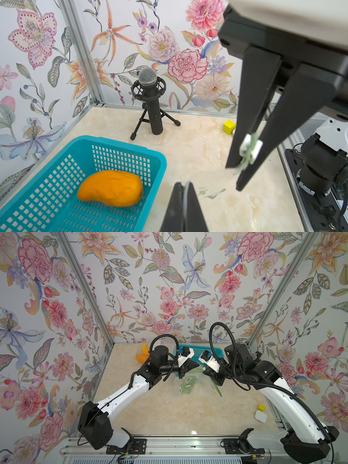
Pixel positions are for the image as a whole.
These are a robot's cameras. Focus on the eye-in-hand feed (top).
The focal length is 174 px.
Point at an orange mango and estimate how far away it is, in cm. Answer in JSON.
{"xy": [110, 189], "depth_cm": 38.5}
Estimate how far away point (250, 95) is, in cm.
9.9
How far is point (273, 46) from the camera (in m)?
0.092
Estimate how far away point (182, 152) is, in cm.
53.5
